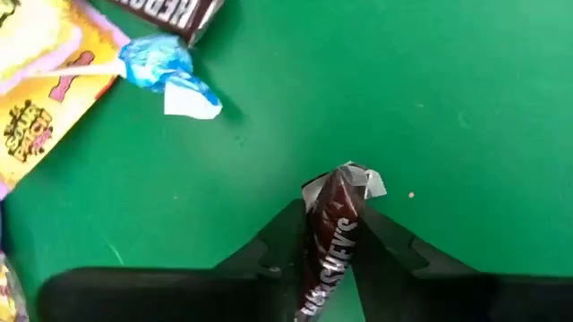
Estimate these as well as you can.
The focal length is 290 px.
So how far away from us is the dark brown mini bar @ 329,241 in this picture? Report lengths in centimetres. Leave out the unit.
9
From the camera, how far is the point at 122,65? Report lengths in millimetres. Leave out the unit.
98
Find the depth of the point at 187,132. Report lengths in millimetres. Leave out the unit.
113
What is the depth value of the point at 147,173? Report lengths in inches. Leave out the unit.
5
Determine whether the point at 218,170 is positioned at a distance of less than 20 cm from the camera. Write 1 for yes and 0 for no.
1
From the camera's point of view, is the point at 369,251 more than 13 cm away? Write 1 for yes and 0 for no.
0
